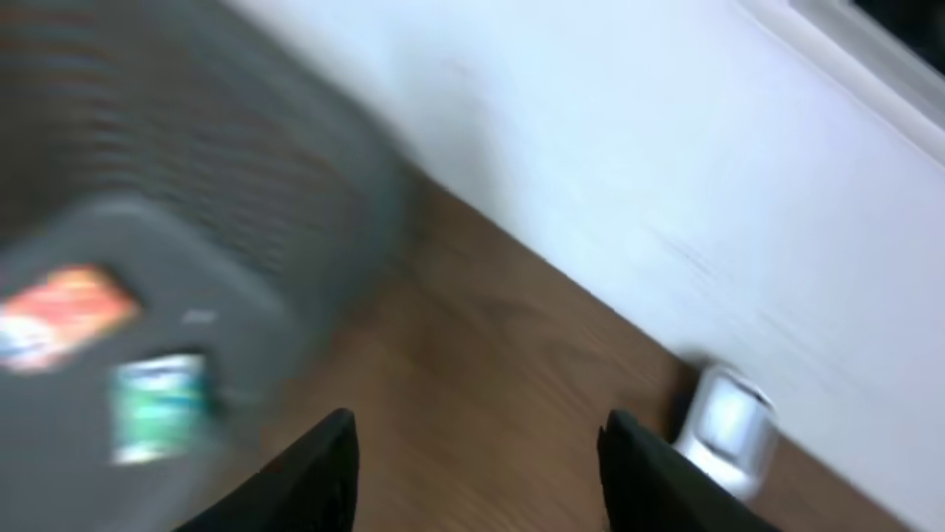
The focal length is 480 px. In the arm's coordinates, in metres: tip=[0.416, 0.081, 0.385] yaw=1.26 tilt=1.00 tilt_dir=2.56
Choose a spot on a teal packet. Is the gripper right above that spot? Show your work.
Teal packet: at (158, 401)
Going straight down, the gripper lands at: (301, 498)
Gap right in the image ≈ -0.119 m
Gap up in the image ≈ 0.062 m
Image right, in the arm's axes = (cos(yaw), sin(yaw)) = (cos(1.26), sin(1.26)) = (0.306, 0.952)
Image up, in the arm's axes = (-sin(yaw), cos(yaw)) = (-0.952, 0.306)
Move = gap right × image right + gap up × image up = -0.119 × (0.306, 0.952) + 0.062 × (-0.952, 0.306) = (-0.095, -0.094) m
Target = tip + move = (0.416, 0.081) + (-0.095, -0.094) = (0.321, -0.013) m
Distance to move = √((-0.095)² + (-0.094)²) = 0.134 m
Lined up (within 0.02 m)? 0.134 ≥ 0.02, so no
